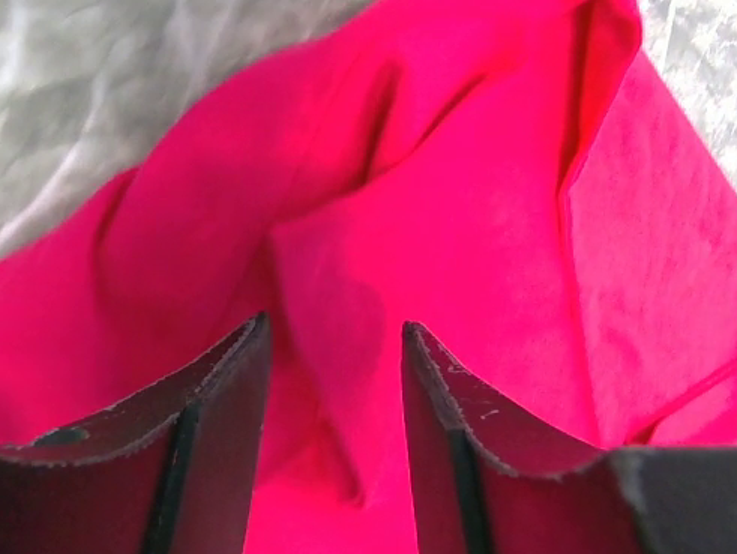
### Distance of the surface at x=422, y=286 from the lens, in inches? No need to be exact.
8

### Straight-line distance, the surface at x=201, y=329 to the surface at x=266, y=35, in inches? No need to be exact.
3

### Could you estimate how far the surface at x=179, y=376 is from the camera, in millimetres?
104

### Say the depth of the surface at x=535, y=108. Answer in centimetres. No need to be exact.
20

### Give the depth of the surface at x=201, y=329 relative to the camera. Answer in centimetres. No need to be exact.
15

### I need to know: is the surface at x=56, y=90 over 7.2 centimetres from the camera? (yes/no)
yes

